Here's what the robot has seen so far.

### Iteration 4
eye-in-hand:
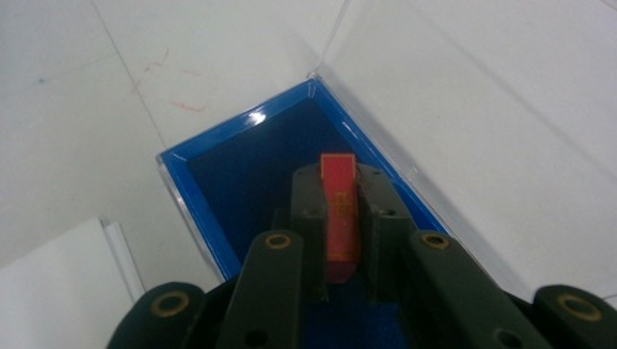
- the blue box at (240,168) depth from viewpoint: 5.4 inches
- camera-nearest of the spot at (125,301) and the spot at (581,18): the spot at (125,301)
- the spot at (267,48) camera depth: 7.3 inches

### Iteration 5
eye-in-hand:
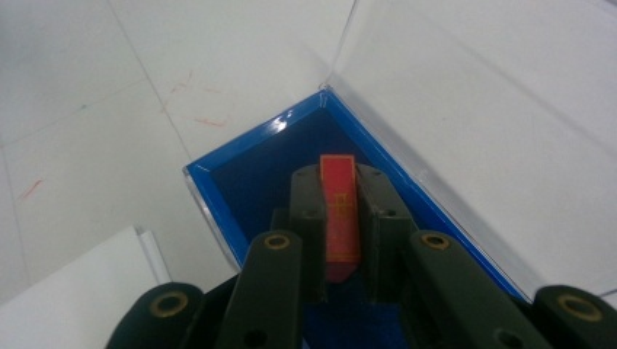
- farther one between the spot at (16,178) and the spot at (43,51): the spot at (43,51)
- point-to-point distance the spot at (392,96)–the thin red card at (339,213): 4.4 inches
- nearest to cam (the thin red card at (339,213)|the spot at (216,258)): the thin red card at (339,213)

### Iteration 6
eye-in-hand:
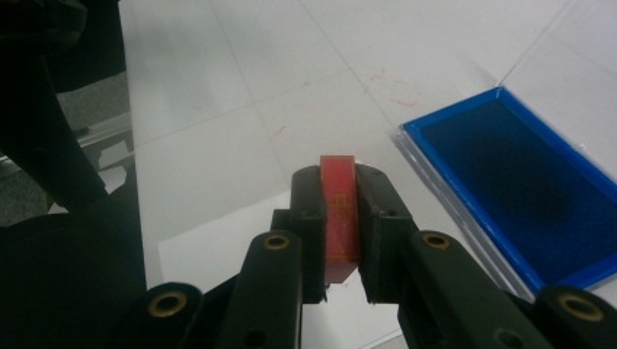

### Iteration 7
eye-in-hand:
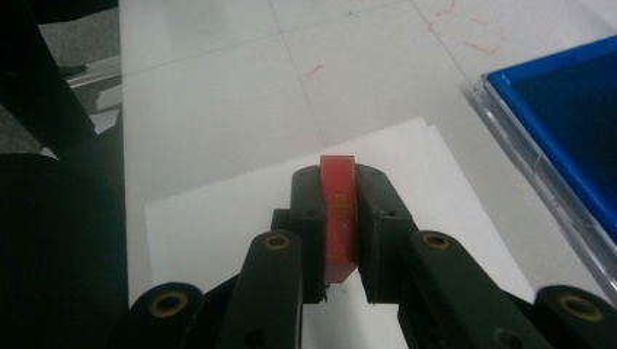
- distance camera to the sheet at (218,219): 6.0 inches
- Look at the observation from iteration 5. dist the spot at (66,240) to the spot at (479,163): 8.3 inches
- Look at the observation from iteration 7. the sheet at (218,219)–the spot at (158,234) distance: 1.2 inches

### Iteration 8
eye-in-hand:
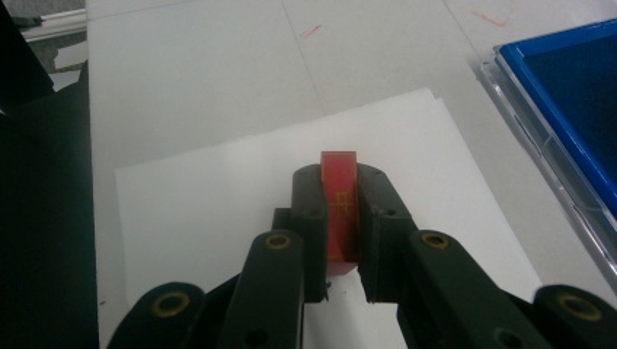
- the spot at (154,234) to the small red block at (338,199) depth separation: 1.3 inches

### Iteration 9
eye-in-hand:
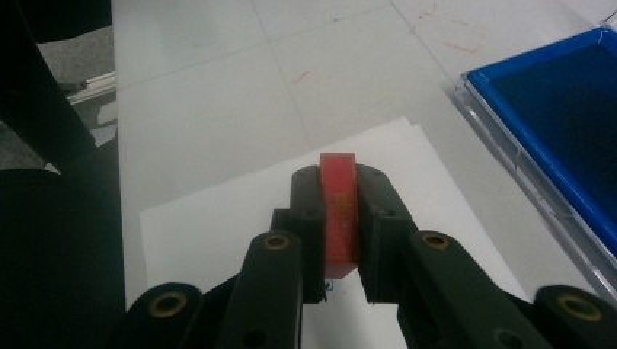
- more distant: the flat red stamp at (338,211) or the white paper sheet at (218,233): the white paper sheet
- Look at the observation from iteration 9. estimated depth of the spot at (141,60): 8.6 inches
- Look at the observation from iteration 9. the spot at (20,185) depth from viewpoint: 7.5 inches
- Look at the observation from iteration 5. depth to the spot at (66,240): 6.1 inches
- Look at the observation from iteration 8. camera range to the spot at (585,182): 5.1 inches
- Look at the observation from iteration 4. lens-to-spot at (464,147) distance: 6.4 inches
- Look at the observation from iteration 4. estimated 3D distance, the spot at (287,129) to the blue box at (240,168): 1.1 inches
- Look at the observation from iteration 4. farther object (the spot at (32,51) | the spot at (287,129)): the spot at (32,51)
